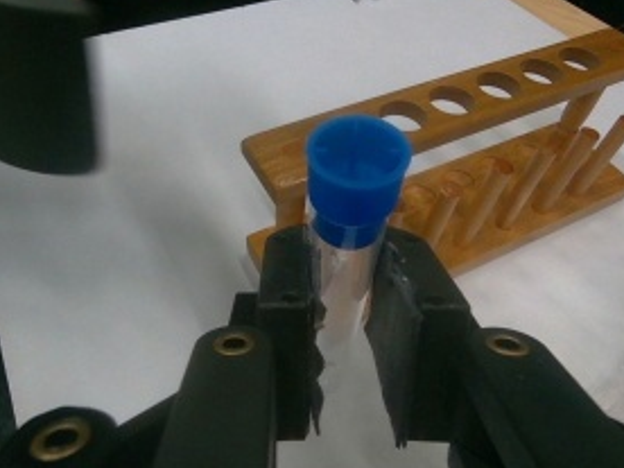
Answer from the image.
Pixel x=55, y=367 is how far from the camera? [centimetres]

22.8

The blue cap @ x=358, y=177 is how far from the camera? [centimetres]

7.3

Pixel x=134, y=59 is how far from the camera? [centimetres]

39.7

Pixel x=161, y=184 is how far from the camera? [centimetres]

31.1

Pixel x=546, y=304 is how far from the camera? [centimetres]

27.3

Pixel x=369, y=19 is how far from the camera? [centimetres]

46.4

